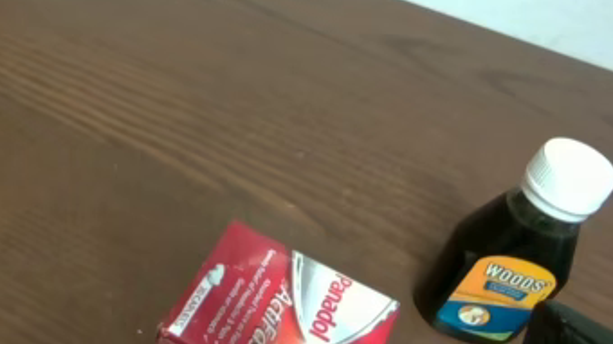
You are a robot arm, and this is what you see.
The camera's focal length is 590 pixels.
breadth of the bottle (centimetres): 5
